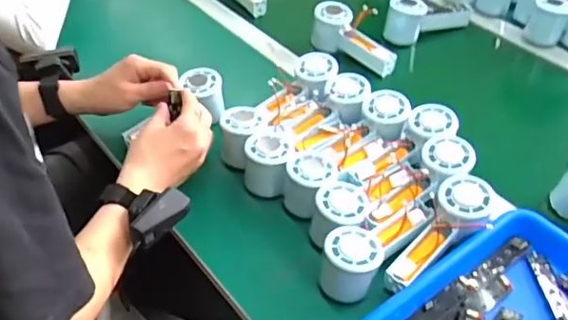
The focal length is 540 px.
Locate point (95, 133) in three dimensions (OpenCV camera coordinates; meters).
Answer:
(-0.272, -0.036, 0.772)

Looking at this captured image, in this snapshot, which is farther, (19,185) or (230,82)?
(230,82)

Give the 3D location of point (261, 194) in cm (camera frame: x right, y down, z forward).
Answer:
(-2.9, 4.4, 65.4)

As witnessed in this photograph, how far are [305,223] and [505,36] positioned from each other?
23.92 inches

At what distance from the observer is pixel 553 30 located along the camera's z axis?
0.918 metres

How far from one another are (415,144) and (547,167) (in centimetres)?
53.1

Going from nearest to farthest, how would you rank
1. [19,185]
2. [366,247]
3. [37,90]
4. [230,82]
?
[19,185] → [366,247] → [37,90] → [230,82]

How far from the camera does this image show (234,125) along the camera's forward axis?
0.671 metres

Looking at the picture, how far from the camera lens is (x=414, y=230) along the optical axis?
586mm

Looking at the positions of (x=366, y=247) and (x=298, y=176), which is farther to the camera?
(x=298, y=176)

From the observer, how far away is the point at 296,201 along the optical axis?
0.624 m

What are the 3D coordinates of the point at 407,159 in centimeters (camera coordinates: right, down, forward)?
(15.2, 0.2, 67.3)

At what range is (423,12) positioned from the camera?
2.964 ft

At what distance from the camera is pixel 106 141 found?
774 millimetres

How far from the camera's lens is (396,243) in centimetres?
56.8

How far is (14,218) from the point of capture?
0.319 meters

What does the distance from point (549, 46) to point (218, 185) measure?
615mm

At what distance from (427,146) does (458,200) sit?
3.20 inches

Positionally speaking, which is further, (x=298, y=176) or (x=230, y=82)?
(x=230, y=82)

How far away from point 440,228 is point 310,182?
0.148m

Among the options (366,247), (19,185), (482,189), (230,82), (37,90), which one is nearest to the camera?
(19,185)

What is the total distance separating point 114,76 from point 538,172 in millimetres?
840

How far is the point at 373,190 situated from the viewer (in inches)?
23.73
